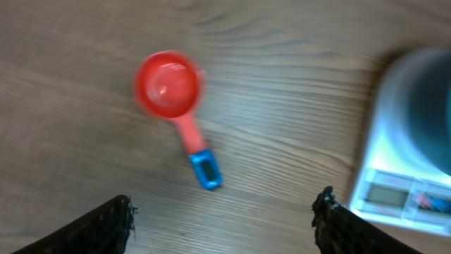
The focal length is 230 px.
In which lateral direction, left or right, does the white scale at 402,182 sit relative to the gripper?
right
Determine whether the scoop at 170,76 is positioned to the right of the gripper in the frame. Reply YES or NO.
NO
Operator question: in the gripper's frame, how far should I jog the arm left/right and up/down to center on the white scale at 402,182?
right by 0.216 m, then down by 0.111 m
